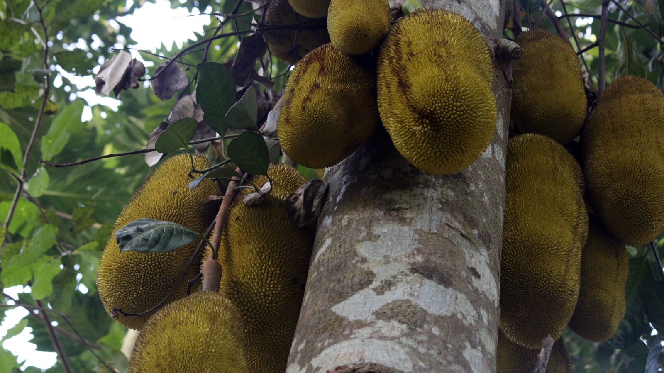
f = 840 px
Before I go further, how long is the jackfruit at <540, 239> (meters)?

0.38

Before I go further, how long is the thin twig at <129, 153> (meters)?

0.38

